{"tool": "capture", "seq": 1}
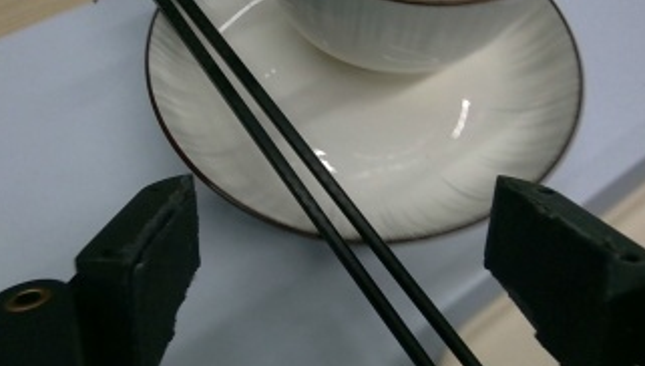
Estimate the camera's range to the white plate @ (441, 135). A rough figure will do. Its depth is about 19 centimeters.
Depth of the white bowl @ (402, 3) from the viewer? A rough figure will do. It's about 14 centimeters away.
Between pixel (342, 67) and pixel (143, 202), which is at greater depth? The more distant is pixel (342, 67).
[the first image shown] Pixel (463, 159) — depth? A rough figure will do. Depth: 19 centimeters.
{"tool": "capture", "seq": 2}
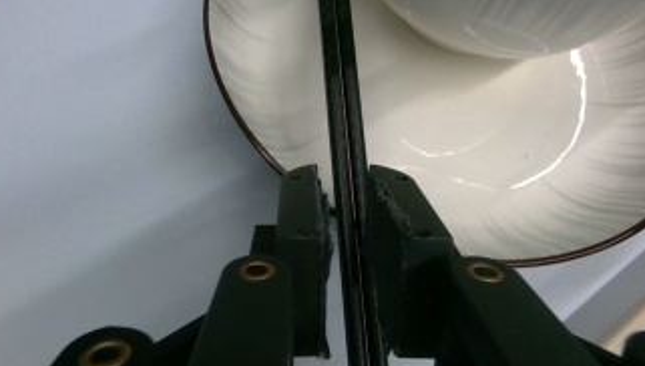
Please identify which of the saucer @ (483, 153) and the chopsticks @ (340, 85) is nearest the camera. Looks like the chopsticks.
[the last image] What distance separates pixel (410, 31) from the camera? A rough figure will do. The camera is 18 centimeters from pixel (410, 31).
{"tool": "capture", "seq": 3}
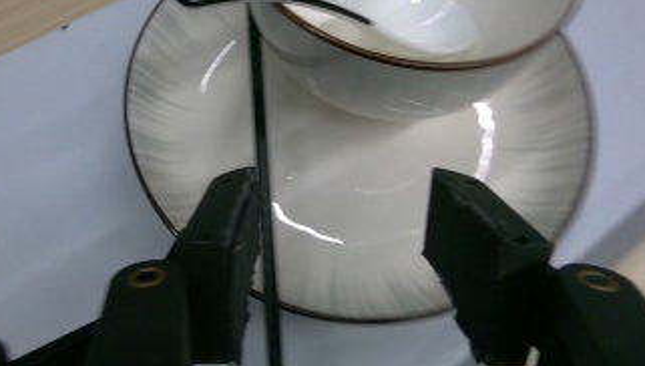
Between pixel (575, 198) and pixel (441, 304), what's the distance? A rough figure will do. 6 centimeters or so.
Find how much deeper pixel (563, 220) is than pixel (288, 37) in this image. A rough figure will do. 2 centimeters, approximately.
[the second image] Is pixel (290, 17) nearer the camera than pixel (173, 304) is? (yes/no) No
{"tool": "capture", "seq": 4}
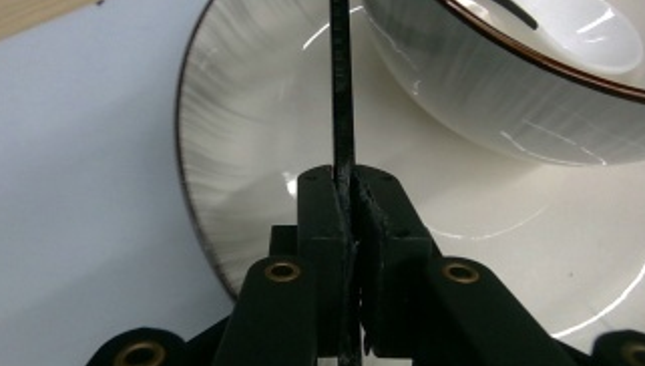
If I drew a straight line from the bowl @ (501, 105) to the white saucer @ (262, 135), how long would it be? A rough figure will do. approx 8 centimeters
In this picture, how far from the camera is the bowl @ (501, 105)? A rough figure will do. Somewhere near 9 centimeters.
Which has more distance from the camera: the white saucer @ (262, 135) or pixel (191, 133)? I think the white saucer @ (262, 135).
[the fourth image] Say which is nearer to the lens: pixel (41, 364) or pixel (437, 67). Pixel (437, 67) is in front.
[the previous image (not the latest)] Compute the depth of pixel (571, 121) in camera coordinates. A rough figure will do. I'd estimate 18 centimeters.
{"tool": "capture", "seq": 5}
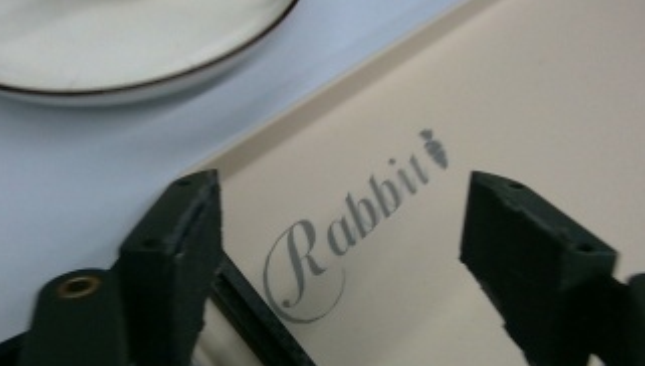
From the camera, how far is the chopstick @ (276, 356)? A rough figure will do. 14 centimeters.
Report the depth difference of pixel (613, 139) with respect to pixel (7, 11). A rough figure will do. Pixel (613, 139) sits 3 centimeters further back.
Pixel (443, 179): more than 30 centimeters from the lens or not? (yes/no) No
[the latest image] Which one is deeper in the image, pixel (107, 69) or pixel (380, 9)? That would be pixel (380, 9).
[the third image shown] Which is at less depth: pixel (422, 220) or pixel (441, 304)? Pixel (441, 304) is closest.
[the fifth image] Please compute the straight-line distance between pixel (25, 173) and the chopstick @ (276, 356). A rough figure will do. The distance is about 12 centimeters.
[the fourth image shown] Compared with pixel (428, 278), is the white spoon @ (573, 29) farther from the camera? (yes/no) Yes
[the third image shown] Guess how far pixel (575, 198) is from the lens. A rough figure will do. The depth is 16 centimeters.
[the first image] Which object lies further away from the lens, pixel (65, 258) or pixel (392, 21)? That would be pixel (65, 258).
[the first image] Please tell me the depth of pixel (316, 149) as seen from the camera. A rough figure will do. Depth: 19 centimeters.
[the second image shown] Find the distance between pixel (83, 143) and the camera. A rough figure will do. 16 centimeters or so.
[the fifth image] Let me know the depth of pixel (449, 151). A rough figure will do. I'd say 20 centimeters.
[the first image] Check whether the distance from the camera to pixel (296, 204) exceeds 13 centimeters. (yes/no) Yes
